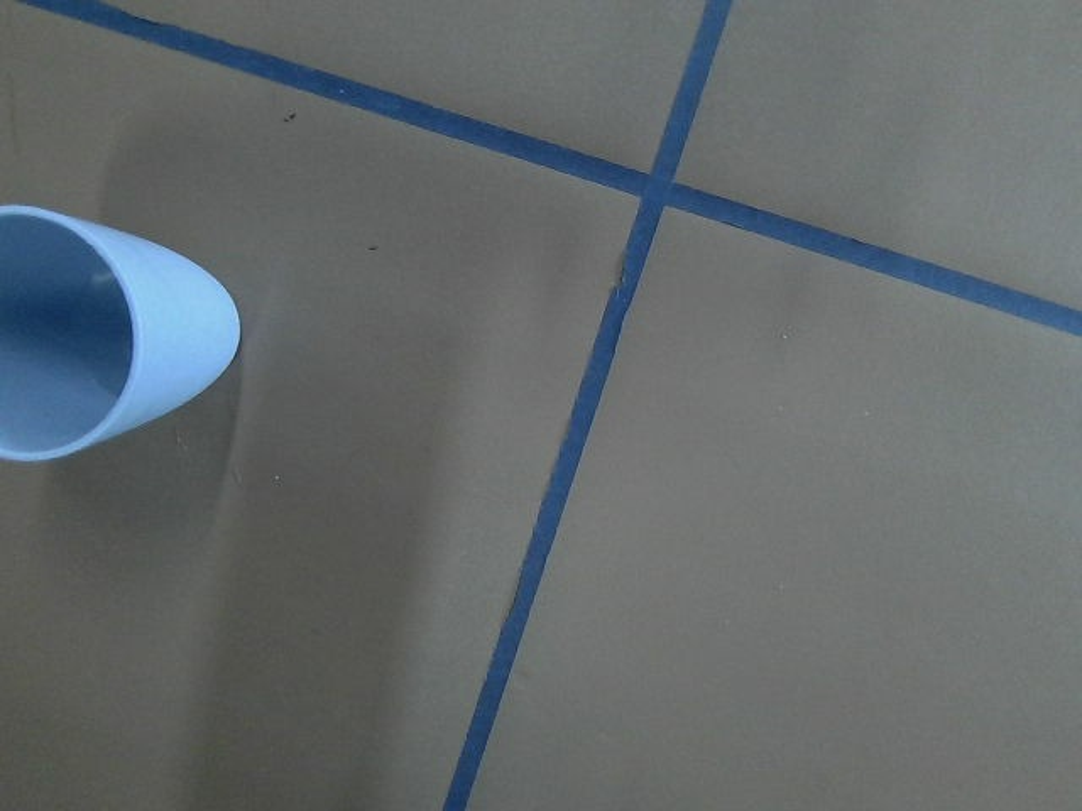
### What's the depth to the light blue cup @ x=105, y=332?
Approximately 33.8 cm.

